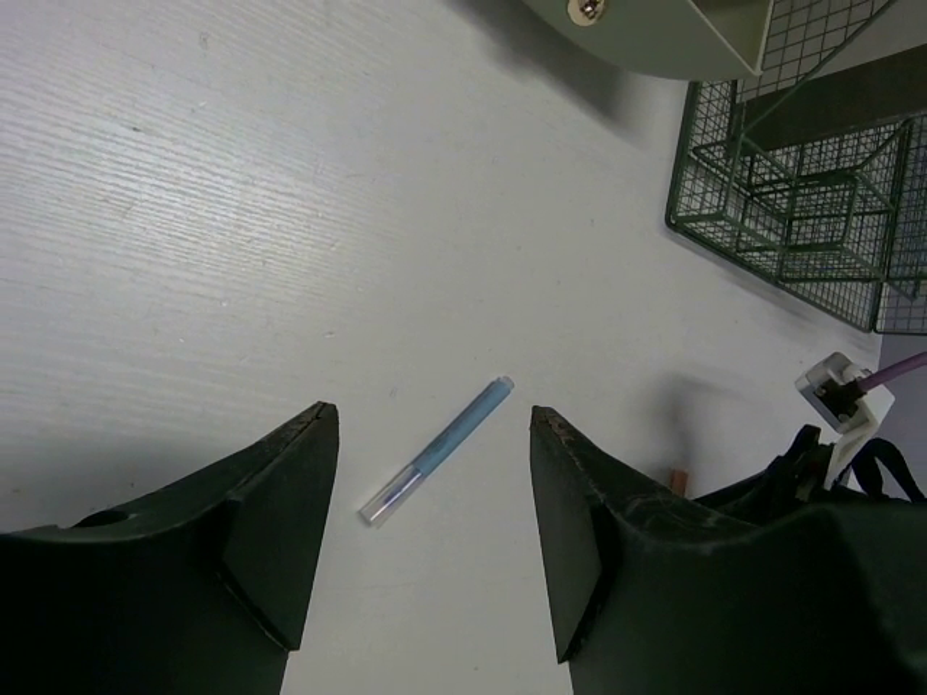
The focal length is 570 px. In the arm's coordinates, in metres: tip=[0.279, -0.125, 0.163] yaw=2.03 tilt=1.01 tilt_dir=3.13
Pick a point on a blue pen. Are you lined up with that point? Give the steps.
Blue pen: pixel (397, 491)
Where the gripper would land if lowered vertically: (257, 378)
Gap right in the image ≈ 0.075 m
Gap up in the image ≈ -0.066 m
Image right, in the arm's axes = (cos(yaw), sin(yaw)) = (cos(2.03), sin(2.03)) = (-0.443, 0.896)
Image up, in the arm's axes = (-sin(yaw), cos(yaw)) = (-0.896, -0.443)
Move = gap right × image right + gap up × image up = 0.075 × (-0.443, 0.896) + (-0.066) × (-0.896, -0.443) = (0.026, 0.096) m
New position = tip + move = (0.279, -0.125) + (0.026, 0.096) = (0.305, -0.029) m
Distance to move = √(0.026² + 0.096²) = 0.099 m
Lined up (within 0.02 m)? 0.099 ≥ 0.02, so no
